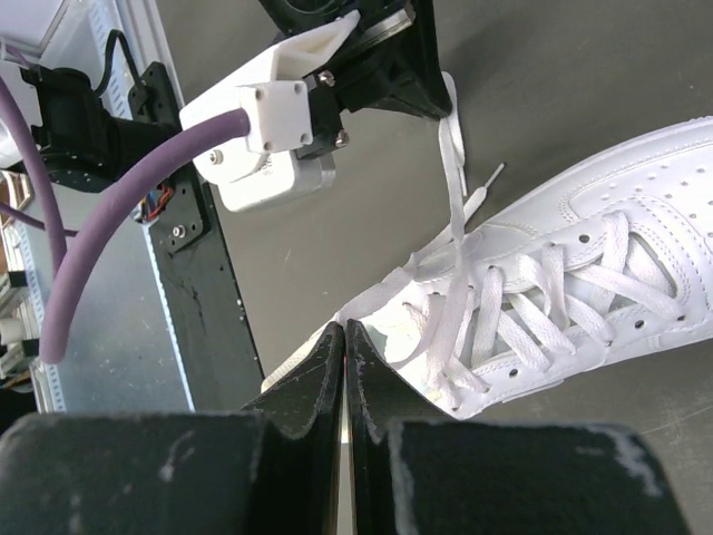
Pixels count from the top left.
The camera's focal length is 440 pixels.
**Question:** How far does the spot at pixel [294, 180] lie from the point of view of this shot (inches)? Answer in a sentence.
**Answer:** It's 5.5 inches away.

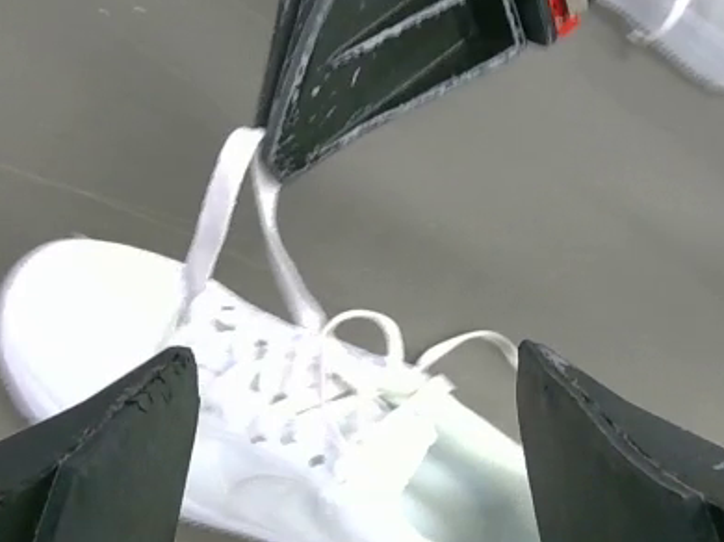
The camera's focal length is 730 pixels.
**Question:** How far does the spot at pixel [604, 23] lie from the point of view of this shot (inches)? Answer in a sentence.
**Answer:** It's 22.5 inches away.

